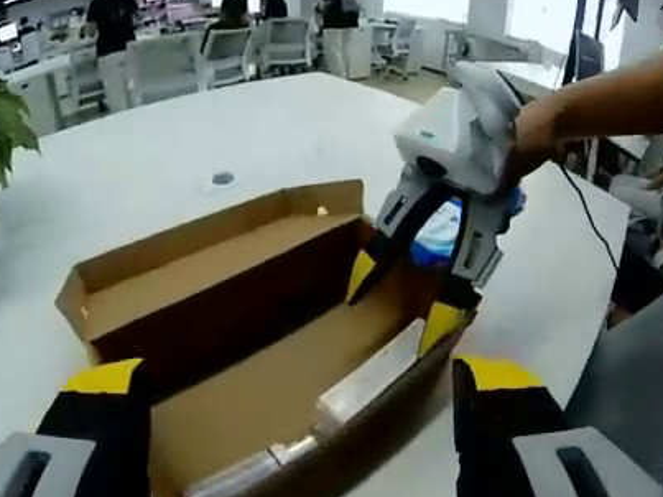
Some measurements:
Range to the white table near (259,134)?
approximately 725 mm
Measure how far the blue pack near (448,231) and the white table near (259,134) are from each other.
approximately 480 mm
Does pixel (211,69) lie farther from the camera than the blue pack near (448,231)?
yes
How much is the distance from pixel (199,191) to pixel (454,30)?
approximately 5117 mm
